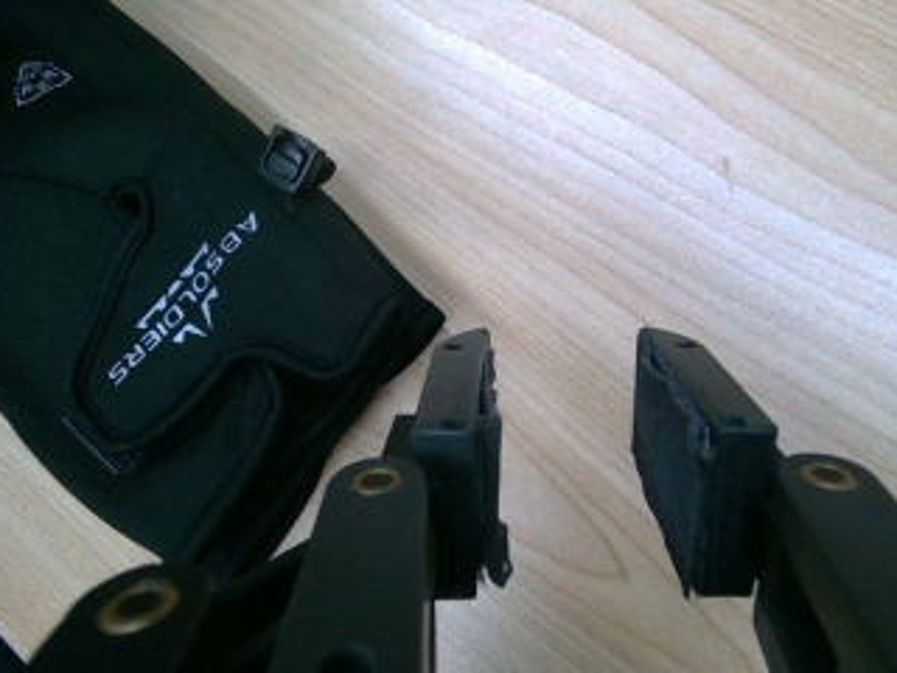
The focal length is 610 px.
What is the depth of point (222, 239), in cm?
15.4
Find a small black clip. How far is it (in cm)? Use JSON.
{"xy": [295, 164], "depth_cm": 15.3}
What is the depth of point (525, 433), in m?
0.159
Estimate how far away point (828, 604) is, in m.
0.055
